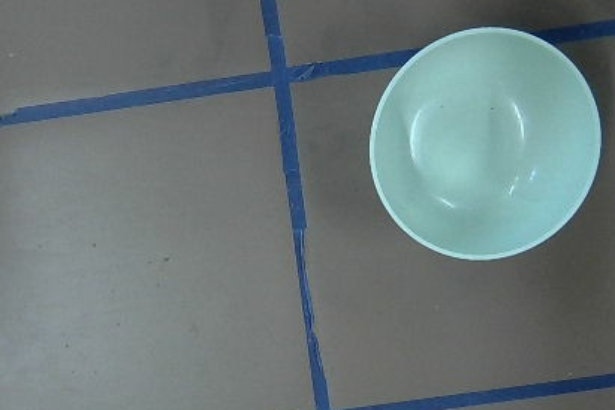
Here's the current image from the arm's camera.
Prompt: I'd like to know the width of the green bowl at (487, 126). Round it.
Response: Around 13 cm, I'd say.

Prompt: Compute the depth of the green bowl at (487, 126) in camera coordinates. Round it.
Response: 46 cm from the camera.

